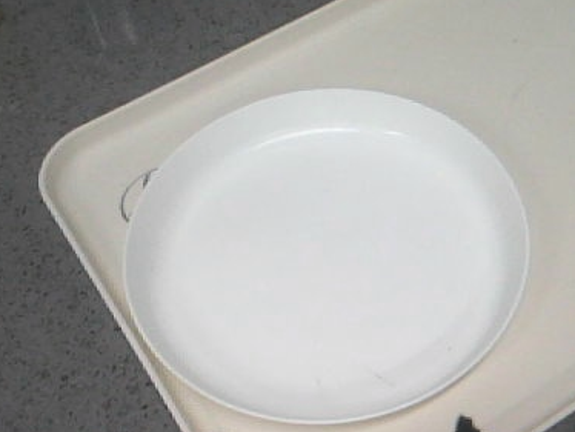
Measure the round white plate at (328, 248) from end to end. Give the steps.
True span ≈ 18.1 cm
Edges: (126, 255), (526, 255)
Span in the image = 526 - 126 = 400 px
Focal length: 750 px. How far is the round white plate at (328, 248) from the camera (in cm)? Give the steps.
Distance from the camera = focal length * true span / span in the image = 750 * 18.1 / 400 = 33.9 cm
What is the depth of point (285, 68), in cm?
42.5
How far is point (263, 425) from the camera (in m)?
0.320
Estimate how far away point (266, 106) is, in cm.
38.7
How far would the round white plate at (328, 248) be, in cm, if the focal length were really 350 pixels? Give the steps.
Distance from the camera = focal length * true span / span in the image = 350 * 18.1 / 400 = 15.8 cm
